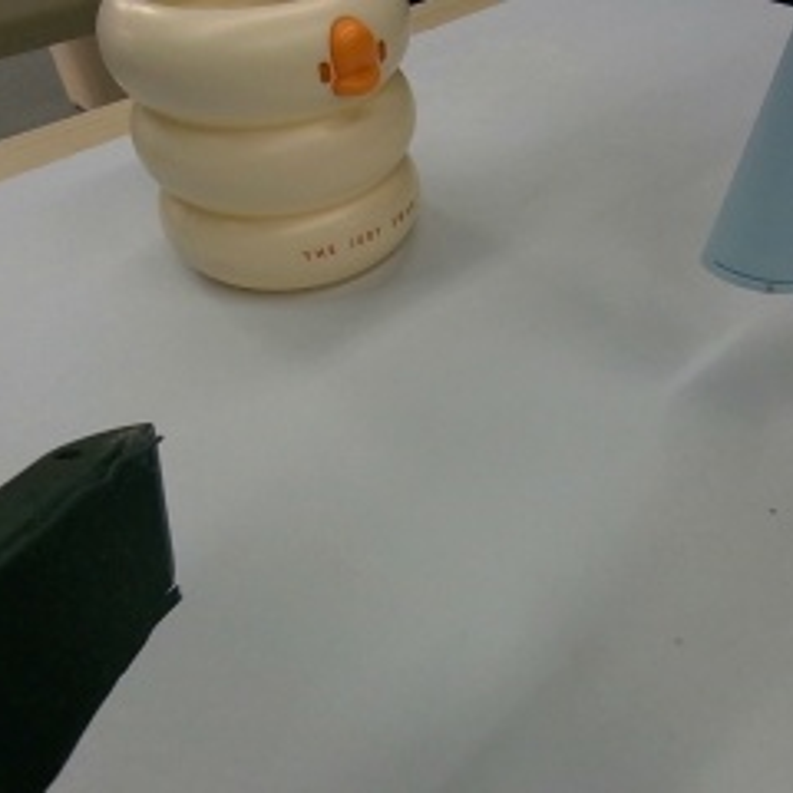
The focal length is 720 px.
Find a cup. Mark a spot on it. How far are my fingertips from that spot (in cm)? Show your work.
Where the fingertips would meet: pixel (520, 444), depth ≈ 11.4 cm
Cup: pixel (275, 140), depth ≈ 23.1 cm
Forward = object depth − fingertip depth = 23.1 − 11.4 = 11.7 cm
Right of the fingertips ≈ -6.9 cm
Down from the fingertips ≈ -9.0 cm
Distance = √(forward² + right² + down²) = √(11.7² + (-6.9)² + (-9.0)²) = 16.3 cm
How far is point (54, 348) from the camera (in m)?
0.26
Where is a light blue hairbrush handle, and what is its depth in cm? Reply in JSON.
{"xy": [791, 150], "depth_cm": 19.2}
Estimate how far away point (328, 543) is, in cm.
20.2
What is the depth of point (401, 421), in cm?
23.3
